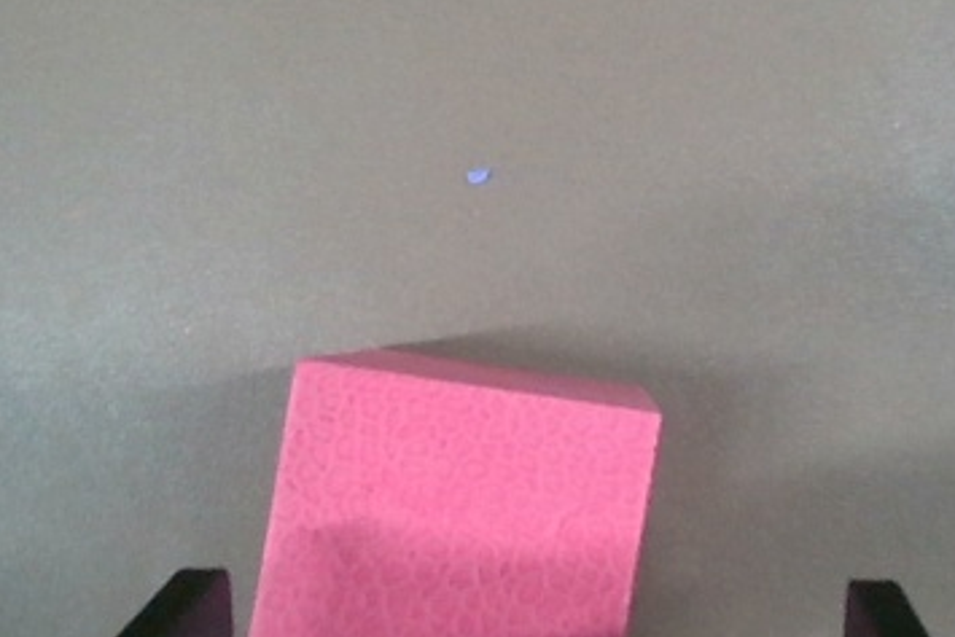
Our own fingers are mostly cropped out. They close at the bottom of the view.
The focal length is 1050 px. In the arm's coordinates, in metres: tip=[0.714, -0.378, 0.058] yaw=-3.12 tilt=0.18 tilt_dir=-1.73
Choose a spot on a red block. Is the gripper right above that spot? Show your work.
Red block: pixel (450, 563)
Where the gripper would land: (540, 631)
Error right in the image ≈ -0.015 m
Error up in the image ≈ 0.011 m
Image right, in the arm's axes = (cos(yaw), sin(yaw)) = (cos(-3.12), sin(-3.12)) = (-1.000, -0.022)
Image up, in the arm's axes = (-sin(yaw), cos(yaw)) = (0.022, -1.000)
Move = error right × image right + error up × image up = -0.015 × (-1.000, -0.022) + 0.011 × (0.022, -1.000) = (0.015, -0.011) m
Goal = tip + move = (0.714, -0.378) + (0.015, -0.011) = (0.729, -0.389) m
Length of the move = √(0.015² + (-0.011)²) = 0.019 m
Lined up (within 0.02 m)? 0.019 < 0.02, so yes
